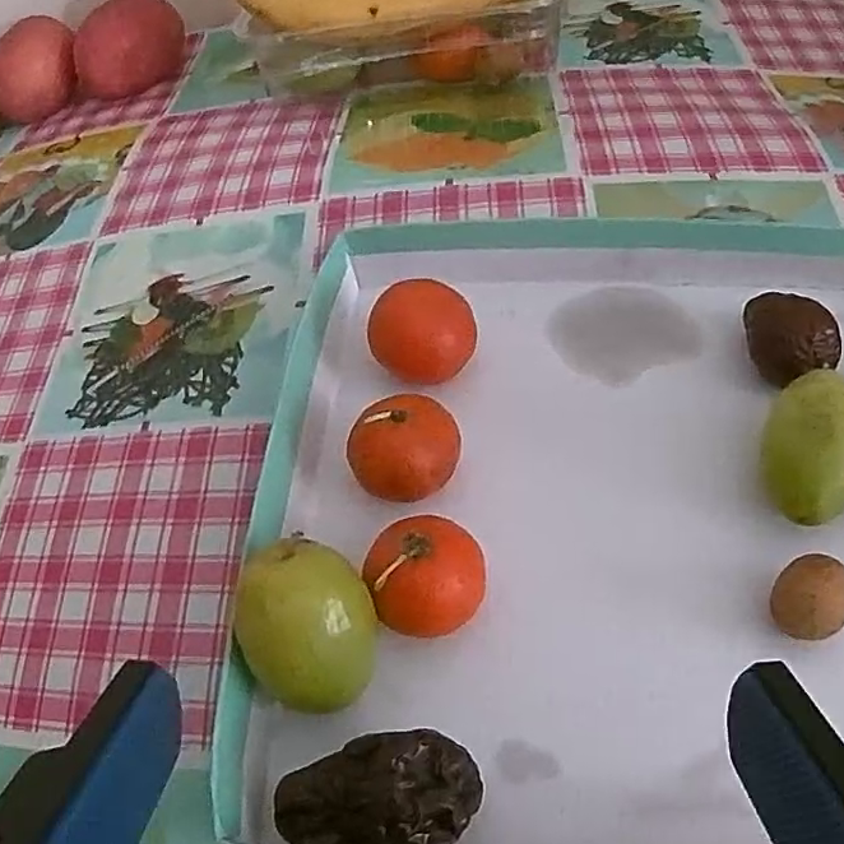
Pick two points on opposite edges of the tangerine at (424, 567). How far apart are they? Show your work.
Physical size ≈ 3.5 cm
Edges: (424, 515), (424, 638)
Size in the image = 638 − 515 = 123 px
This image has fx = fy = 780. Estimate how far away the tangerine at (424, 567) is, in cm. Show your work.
Depth = focal length × physical size ÷ size in the image = 780 × 3.5 ÷ 123 = 22.2 cm
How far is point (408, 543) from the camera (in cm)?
21.9
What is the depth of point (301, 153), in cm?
37.4
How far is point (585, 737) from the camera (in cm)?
21.2
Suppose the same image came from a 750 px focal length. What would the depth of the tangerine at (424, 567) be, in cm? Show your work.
Depth = focal length × physical size ÷ size in the image = 750 × 3.5 ÷ 123 = 21.3 cm
